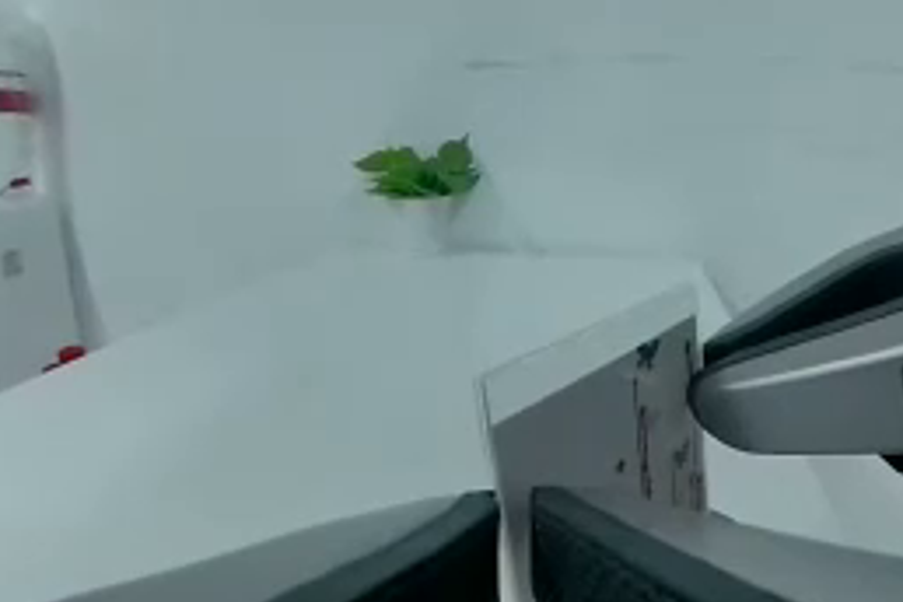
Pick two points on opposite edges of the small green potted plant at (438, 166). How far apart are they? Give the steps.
True size ≈ 15.3 cm
Edge pixels: (397, 205), (466, 141)
Size in pixels = √((466 - 397)² + (205 - 141)²) = 94 px
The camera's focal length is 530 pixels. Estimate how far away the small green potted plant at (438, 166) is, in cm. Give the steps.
Distance = focal length · true size / size in pixels = 530 · 15.3 / 94 = 86.3 cm
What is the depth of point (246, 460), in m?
0.29
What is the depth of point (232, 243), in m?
0.97
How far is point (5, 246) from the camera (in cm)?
90.6
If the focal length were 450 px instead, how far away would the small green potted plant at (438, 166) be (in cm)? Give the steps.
Distance = focal length · true size / size in pixels = 450 · 15.3 / 94 = 73.2 cm
